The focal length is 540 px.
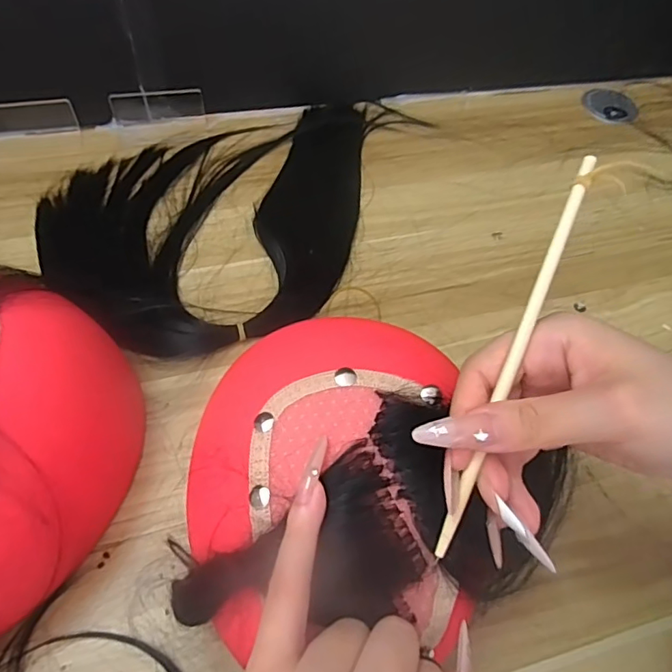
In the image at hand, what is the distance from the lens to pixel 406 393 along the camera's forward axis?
0.24m

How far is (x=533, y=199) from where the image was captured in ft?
1.61

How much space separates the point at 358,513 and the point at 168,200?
0.34m

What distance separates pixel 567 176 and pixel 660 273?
12.8 cm

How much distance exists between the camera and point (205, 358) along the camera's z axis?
0.37 metres

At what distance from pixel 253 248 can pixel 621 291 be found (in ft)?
1.00

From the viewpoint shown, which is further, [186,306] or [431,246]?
[431,246]

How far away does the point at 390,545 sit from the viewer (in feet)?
0.71

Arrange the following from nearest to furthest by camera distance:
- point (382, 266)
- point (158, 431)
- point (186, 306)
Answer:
1. point (158, 431)
2. point (186, 306)
3. point (382, 266)

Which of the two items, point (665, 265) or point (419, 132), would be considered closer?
point (665, 265)

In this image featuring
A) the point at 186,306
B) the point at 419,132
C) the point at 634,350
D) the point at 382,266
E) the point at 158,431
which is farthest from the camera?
the point at 419,132

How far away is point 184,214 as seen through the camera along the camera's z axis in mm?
450

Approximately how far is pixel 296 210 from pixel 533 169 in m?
0.24

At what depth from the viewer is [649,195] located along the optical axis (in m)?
0.51

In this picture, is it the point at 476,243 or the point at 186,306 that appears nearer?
the point at 186,306

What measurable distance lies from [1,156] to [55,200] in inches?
3.12

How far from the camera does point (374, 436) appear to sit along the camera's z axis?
225 mm

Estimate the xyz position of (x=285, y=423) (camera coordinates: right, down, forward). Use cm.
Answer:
(-2.2, 3.8, 23.1)

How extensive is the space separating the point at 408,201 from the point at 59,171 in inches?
11.98

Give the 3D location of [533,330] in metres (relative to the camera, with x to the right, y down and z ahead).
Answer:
(0.082, -0.002, 0.222)

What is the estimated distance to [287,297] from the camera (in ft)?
1.31

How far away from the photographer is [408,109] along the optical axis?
1.788ft

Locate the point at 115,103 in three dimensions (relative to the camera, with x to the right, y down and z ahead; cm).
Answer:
(-20.0, -21.0, 48.4)
